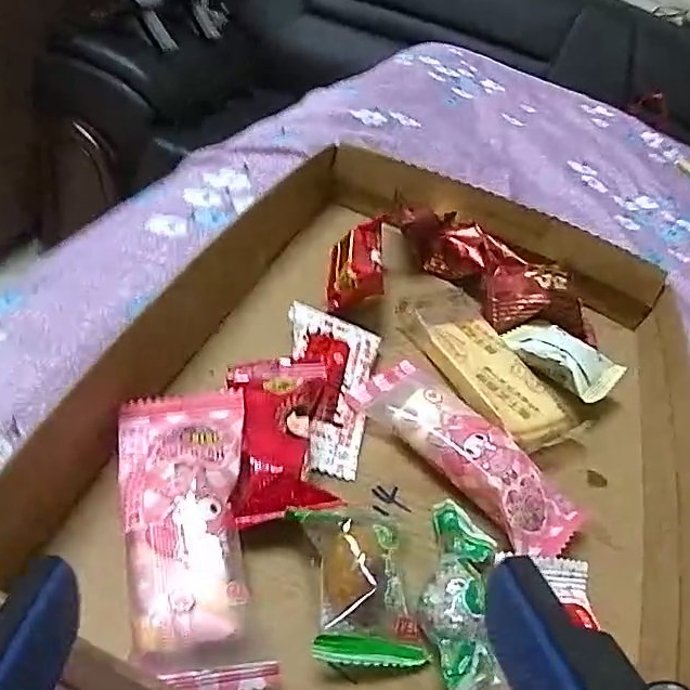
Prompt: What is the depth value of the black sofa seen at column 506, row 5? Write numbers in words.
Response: one thousand three hundred twenty-two millimetres

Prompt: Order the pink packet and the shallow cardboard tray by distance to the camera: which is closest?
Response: the pink packet

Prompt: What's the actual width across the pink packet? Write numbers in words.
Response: thirty-three millimetres

